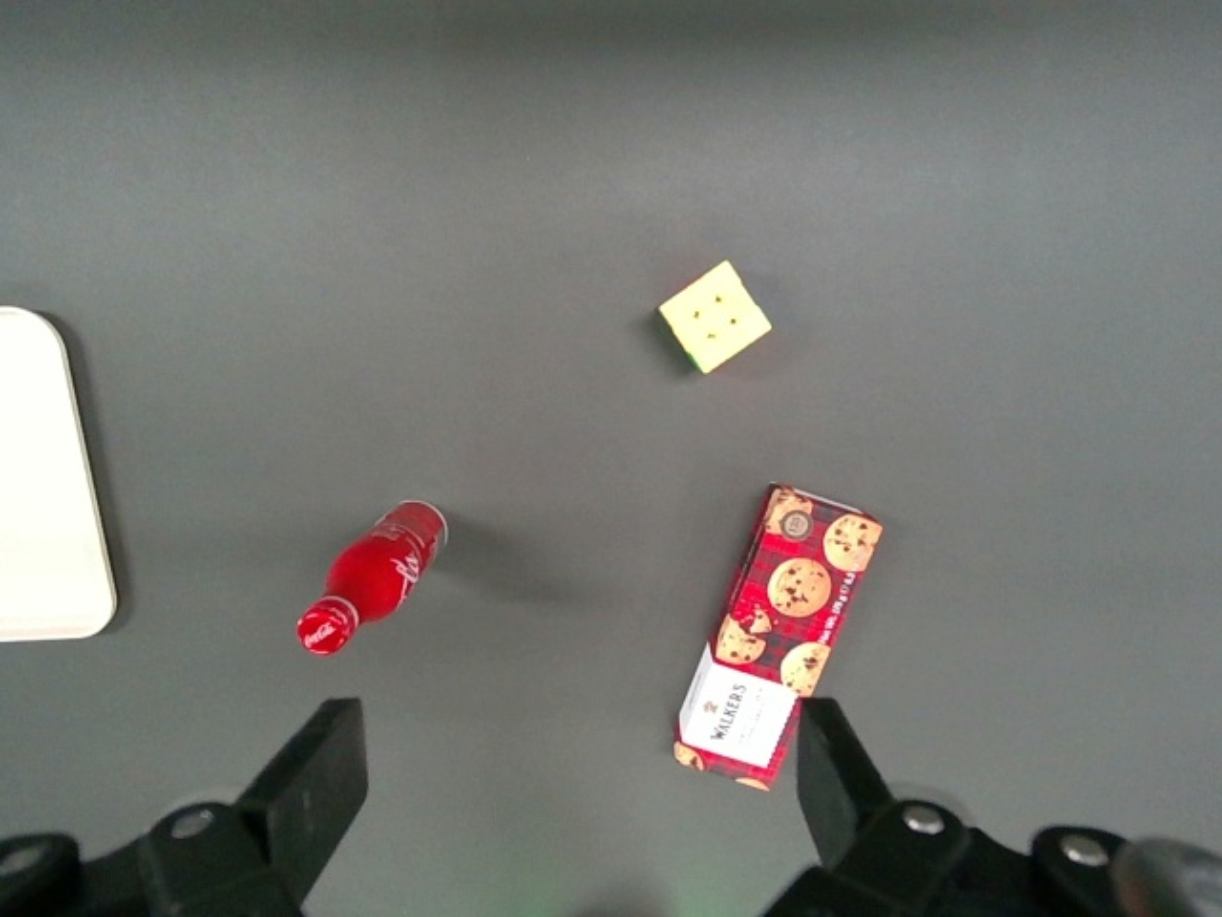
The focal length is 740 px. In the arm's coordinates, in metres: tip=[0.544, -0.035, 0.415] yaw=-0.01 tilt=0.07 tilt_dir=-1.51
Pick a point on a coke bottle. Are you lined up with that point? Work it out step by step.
Coke bottle: at (377, 575)
Going straight down, the gripper lands at: (607, 419)
Gap right in the image ≈ -0.147 m
Gap up in the image ≈ -0.079 m
Image right, in the arm's axes = (cos(yaw), sin(yaw)) = (cos(-0.01), sin(-0.01)) = (1.000, -0.010)
Image up, in the arm's axes = (-sin(yaw), cos(yaw)) = (0.010, 1.000)
Move = gap right × image right + gap up × image up = -0.147 × (1.000, -0.010) + (-0.079) × (0.010, 1.000) = (-0.148, -0.078) m
New position = tip + move = (0.544, -0.035) + (-0.148, -0.078) = (0.396, -0.113) m
Distance to move = √((-0.148)² + (-0.078)²) = 0.167 m
Lined up (within 0.02 m)? 0.167 ≥ 0.02, so no
